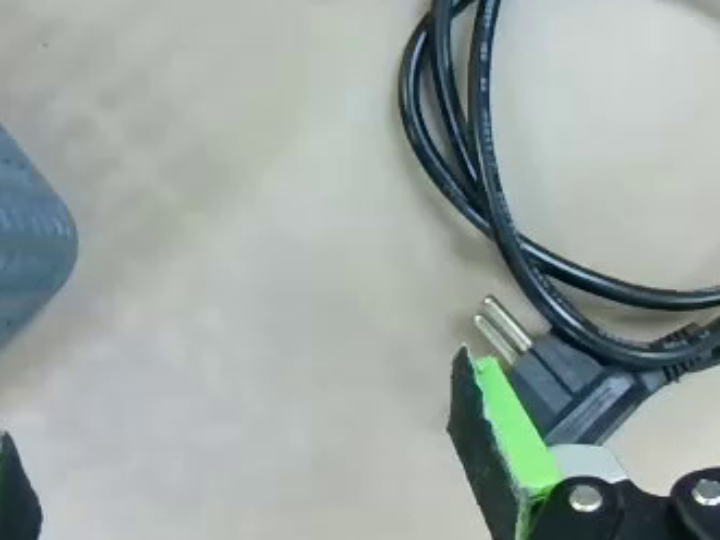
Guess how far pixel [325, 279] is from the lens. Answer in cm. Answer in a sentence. From the lens, pixel [325, 279] is about 24.0 centimeters away.
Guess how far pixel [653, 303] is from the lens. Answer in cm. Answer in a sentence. From the lens, pixel [653, 303] is about 23.5 centimeters away.
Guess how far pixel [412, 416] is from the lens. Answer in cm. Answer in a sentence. From the lens, pixel [412, 416] is about 24.2 centimeters away.
